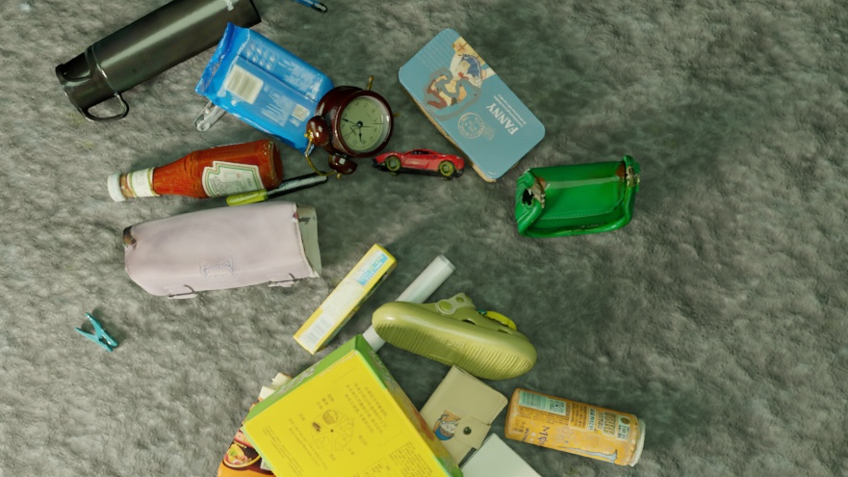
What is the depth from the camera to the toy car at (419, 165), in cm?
101.7
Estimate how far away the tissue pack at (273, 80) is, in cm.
102.1
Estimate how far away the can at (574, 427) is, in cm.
99.1
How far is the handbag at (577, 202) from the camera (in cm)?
96.6
